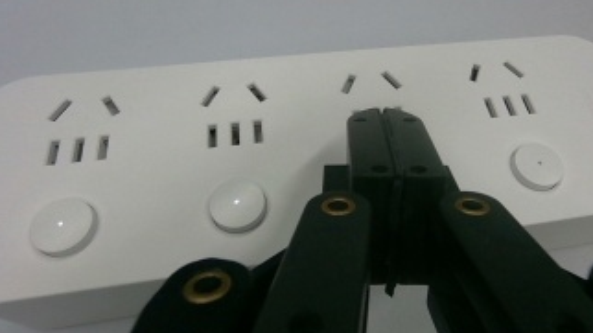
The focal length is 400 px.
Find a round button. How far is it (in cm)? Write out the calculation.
Position in the image: (65, 223)
Edge pixels: (30, 228), (94, 228)
Span in pixels = 94 - 30 = 64 px
Actual span ≈ 1.6 cm
Distance from the camera = focal length * actual span / span in pixels = 400 * 1.6 / 64 = 10.0 cm
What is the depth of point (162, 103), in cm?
11.9
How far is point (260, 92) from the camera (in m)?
0.124
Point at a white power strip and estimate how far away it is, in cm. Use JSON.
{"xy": [142, 170], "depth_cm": 10.8}
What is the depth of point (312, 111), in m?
0.121
